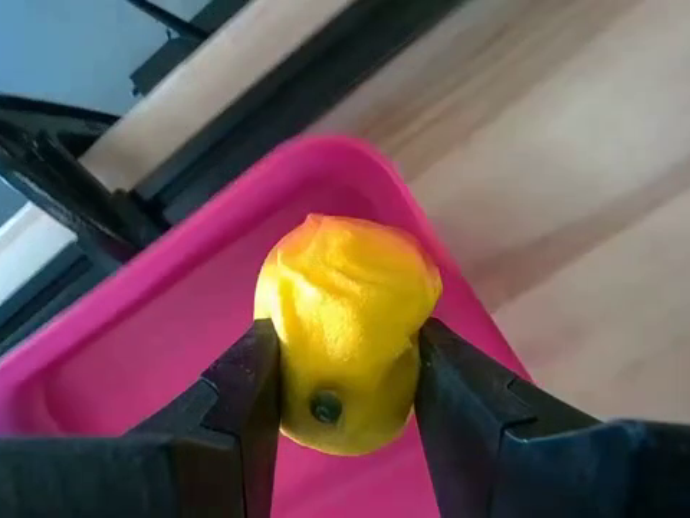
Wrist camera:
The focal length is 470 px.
<question>Is the pink basket at (130, 361) nearer to the camera than the yellow lemon at (347, 331), or the other way round?</question>
<answer>The yellow lemon.</answer>
<question>Is it the case that the spot at (601, 20) is closer to the camera than the spot at (107, 301)?</question>
<answer>No.</answer>
<question>In the actual world, the pink basket at (130, 361) is how far from the yellow lemon at (347, 331)? A rough figure will do.</question>
<answer>133mm.</answer>
